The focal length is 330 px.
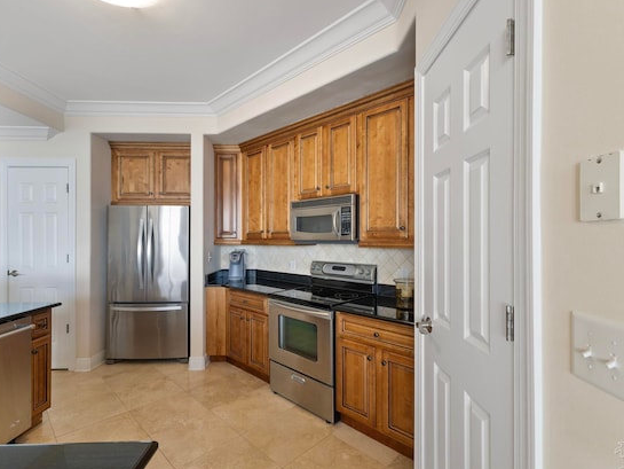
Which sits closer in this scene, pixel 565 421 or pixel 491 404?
pixel 565 421

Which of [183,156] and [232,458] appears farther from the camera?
[183,156]

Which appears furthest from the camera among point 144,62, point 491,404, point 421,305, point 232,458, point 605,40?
point 144,62

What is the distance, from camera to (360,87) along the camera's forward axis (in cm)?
236

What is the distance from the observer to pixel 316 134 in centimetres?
290

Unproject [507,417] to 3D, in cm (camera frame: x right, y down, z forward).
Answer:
(50, 47, 84)

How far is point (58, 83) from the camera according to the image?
2.86 meters

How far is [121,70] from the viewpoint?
2.65m

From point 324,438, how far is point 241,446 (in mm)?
553

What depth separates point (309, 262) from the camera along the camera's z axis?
3.41 m

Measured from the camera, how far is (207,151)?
356 centimetres

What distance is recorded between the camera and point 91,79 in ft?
9.21

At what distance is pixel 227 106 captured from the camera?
319 cm

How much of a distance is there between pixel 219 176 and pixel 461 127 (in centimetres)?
304

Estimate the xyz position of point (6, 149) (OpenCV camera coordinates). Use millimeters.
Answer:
(-3112, -863, 3382)

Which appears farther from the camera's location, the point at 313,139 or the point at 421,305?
the point at 313,139

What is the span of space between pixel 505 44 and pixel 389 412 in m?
2.03

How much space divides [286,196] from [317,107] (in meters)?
0.88

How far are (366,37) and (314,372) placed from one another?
2324 mm

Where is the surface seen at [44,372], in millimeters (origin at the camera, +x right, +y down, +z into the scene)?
(-1931, 990, 2400)

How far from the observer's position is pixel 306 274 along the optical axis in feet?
11.3

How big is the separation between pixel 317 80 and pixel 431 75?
3.88ft

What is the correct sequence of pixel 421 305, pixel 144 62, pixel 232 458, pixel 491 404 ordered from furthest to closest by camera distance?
pixel 144 62
pixel 232 458
pixel 421 305
pixel 491 404
